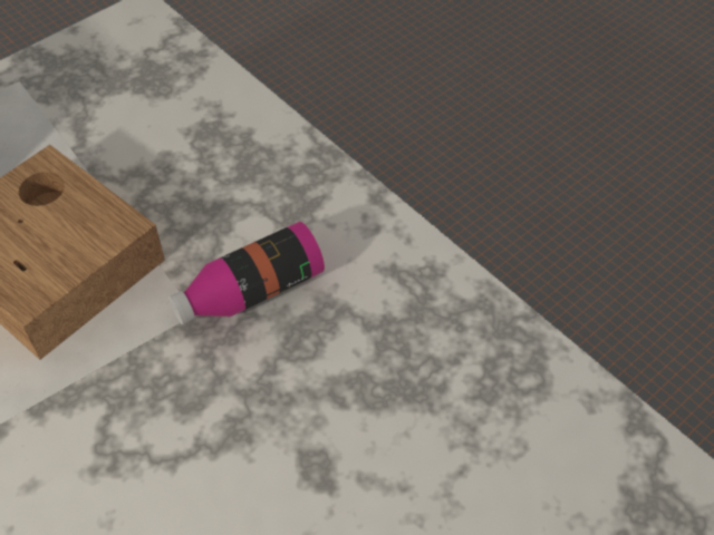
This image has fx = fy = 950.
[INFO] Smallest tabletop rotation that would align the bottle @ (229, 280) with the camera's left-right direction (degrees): 31
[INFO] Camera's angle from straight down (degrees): 37
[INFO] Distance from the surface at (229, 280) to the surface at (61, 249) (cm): 16.8
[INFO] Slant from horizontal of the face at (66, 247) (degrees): 0
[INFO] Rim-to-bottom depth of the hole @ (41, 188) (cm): 3.1
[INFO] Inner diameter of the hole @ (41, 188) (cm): 4.6
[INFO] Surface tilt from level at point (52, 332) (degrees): 90
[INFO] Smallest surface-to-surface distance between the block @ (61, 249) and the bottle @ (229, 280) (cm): 5.8
